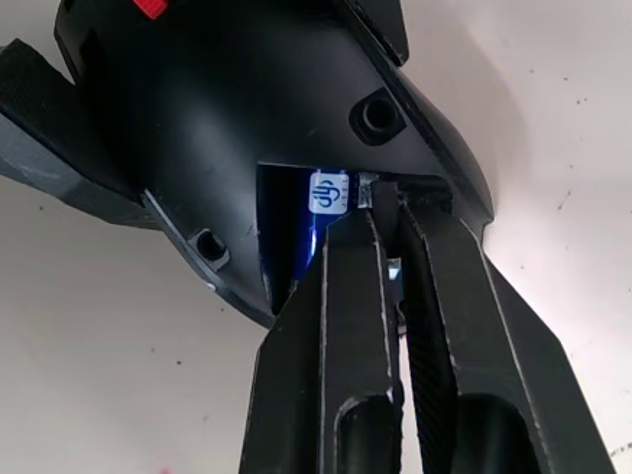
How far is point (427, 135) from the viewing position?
100 mm

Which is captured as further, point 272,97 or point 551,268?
point 551,268

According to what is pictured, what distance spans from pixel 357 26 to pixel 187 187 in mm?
44

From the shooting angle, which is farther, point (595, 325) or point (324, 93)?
point (595, 325)

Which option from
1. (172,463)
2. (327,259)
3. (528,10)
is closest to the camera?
(327,259)

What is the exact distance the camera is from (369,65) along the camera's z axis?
0.099 meters

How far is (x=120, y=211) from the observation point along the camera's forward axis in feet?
0.381

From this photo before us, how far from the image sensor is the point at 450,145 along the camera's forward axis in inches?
4.16

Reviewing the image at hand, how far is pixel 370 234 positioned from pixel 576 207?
5.6 cm

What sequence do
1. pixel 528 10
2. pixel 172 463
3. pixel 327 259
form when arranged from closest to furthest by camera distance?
1. pixel 327 259
2. pixel 528 10
3. pixel 172 463

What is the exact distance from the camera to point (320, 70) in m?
0.100

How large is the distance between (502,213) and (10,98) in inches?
3.89

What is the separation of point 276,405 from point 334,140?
5.2 cm

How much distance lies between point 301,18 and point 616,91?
0.217 feet

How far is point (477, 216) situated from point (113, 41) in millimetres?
80

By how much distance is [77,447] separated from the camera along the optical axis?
0.157 metres

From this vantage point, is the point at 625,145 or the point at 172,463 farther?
the point at 172,463

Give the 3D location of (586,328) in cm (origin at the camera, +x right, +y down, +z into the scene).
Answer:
(5.9, 2.0, 12.4)

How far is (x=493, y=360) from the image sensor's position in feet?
0.207

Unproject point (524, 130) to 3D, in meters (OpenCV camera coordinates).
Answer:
(0.044, -0.022, 0.117)

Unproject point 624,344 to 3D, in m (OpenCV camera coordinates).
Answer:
(0.067, 0.023, 0.123)

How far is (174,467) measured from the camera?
0.502 feet

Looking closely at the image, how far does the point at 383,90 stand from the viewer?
9.9 cm
